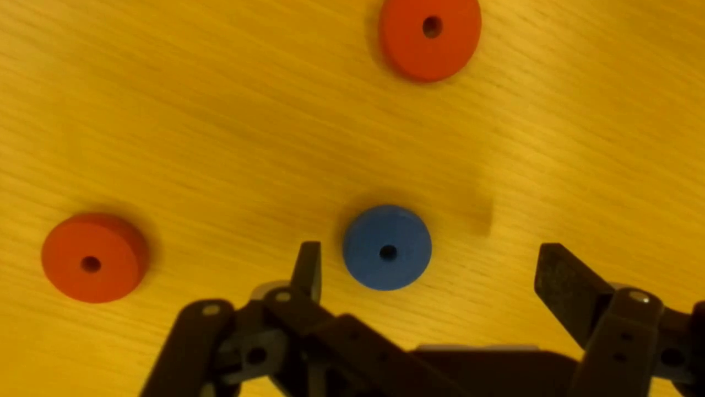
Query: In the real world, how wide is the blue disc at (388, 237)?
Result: Somewhere near 4 cm.
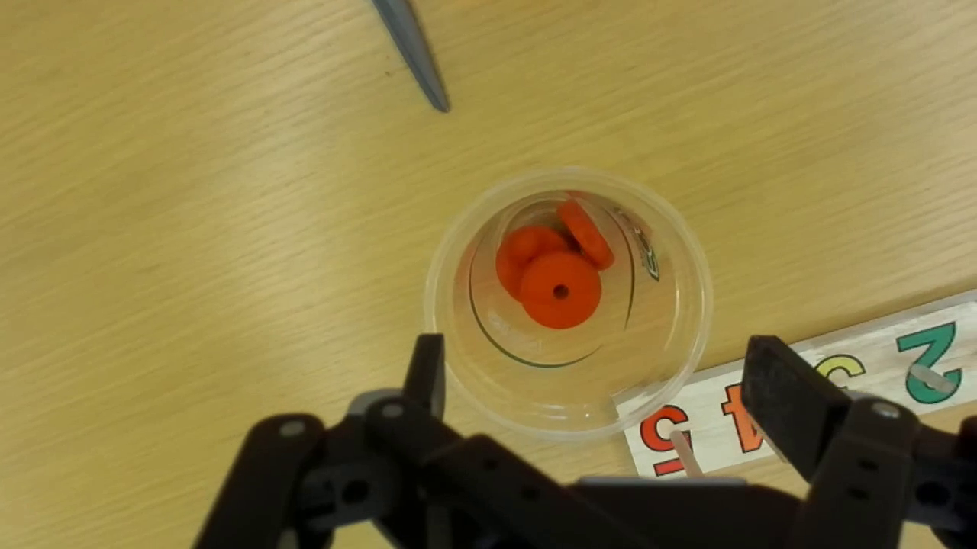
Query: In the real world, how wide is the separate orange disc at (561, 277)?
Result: Somewhere near 4 cm.
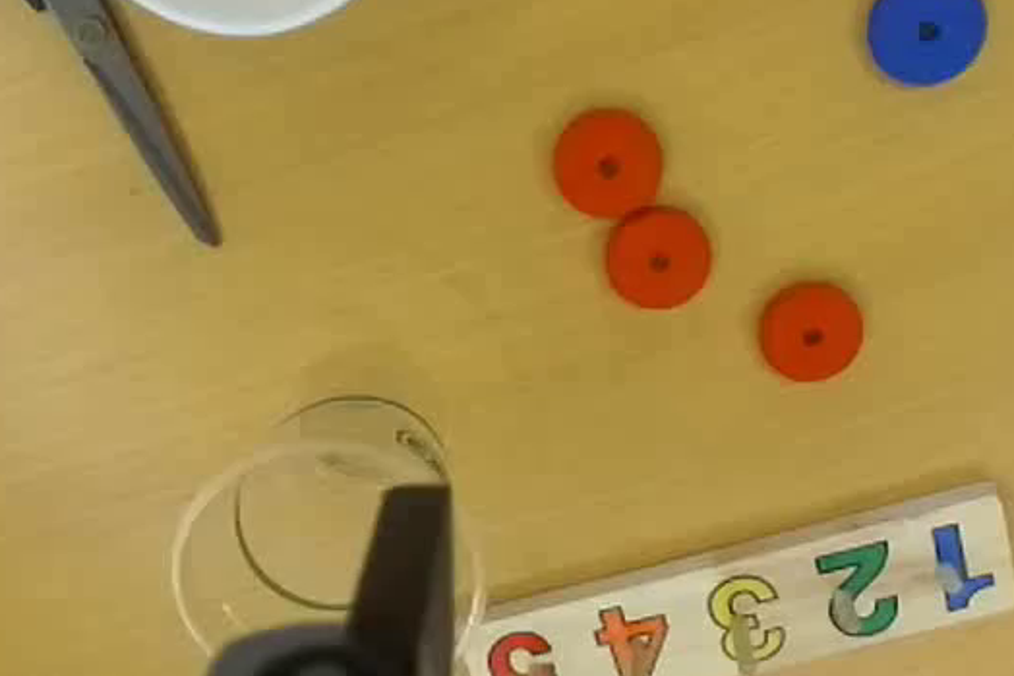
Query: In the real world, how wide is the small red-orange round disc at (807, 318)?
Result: Somewhere near 4 cm.
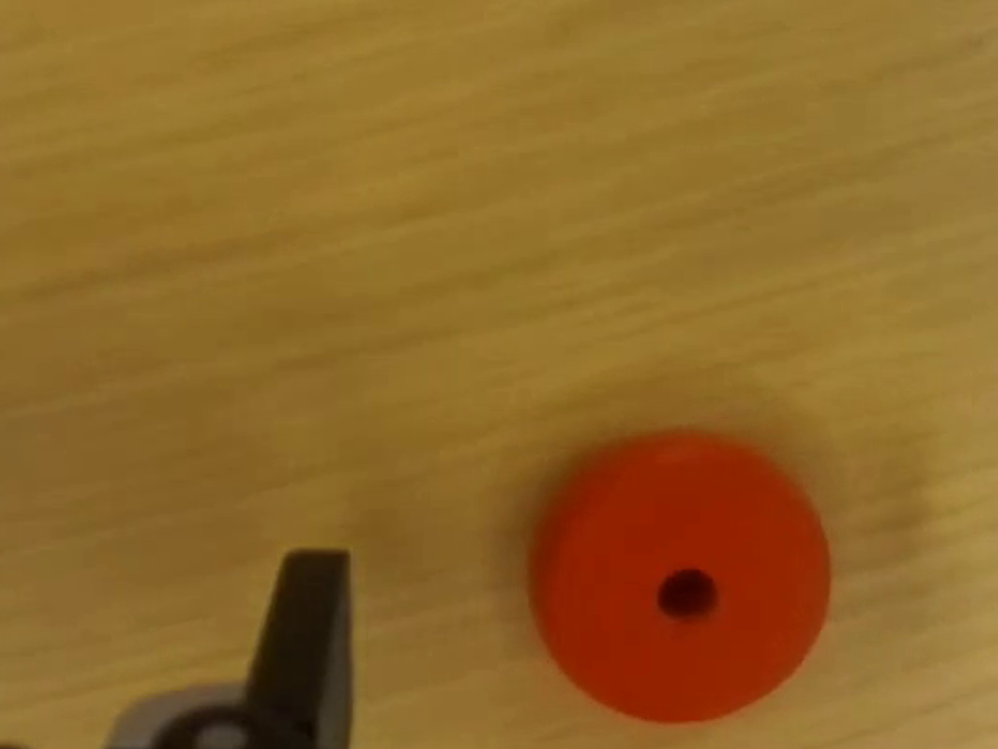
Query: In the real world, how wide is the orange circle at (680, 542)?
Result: Somewhere near 4 cm.
